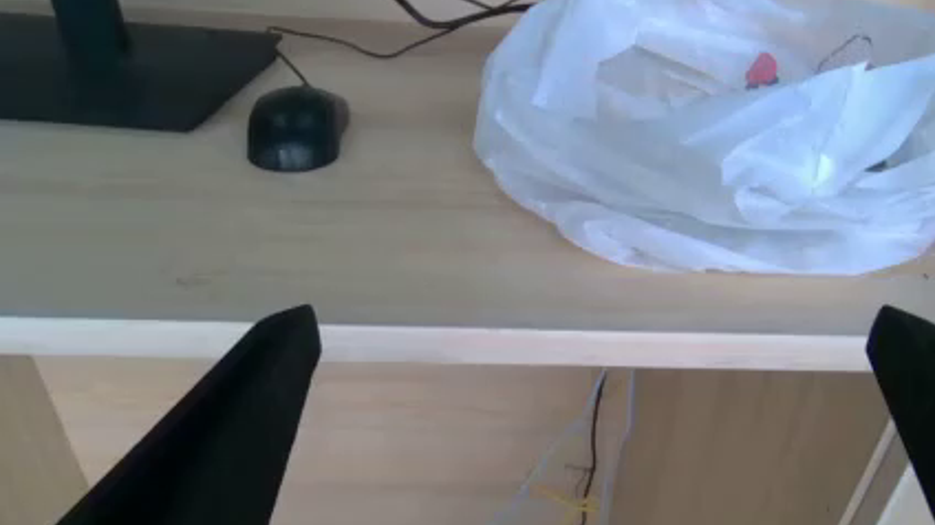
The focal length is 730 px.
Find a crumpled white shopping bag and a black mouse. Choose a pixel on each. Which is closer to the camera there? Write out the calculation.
Crumpled white shopping bag: pixel (735, 113), depth ≈ 31.5 cm
Black mouse: pixel (296, 129), depth ≈ 40.9 cm
Comparison: 31.5 < 40.9
Closer to the camera: crumpled white shopping bag
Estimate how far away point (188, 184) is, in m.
0.388
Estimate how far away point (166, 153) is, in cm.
41.7
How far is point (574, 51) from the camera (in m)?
0.438
